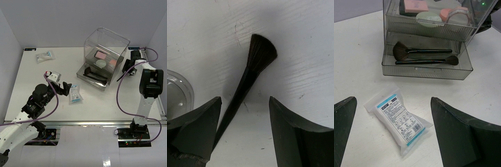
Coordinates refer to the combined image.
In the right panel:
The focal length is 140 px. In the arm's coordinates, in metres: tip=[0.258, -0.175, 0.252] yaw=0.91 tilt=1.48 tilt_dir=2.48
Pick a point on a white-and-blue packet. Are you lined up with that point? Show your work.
White-and-blue packet: pixel (399, 121)
Spot straight below the gripper: (389, 143)
Error right in the image ≈ 0.024 m
Error up in the image ≈ 0.044 m
Image right, in the arm's axes = (cos(yaw), sin(yaw)) = (cos(0.91), sin(0.91)) = (0.614, 0.790)
Image up, in the arm's axes = (-sin(yaw), cos(yaw)) = (-0.790, 0.614)
Move = error right * image right + error up * image up = 0.024 * (0.614, 0.790) + 0.044 * (-0.790, 0.614) = (-0.020, 0.046) m
Goal = tip + move = (0.258, -0.175) + (-0.020, 0.046) = (0.238, -0.129) m
Distance to move = sqrt((-0.020)^2 + 0.046^2) = 0.050 m
Lined up (within 0.02 m)? 0.050 >= 0.02, so no
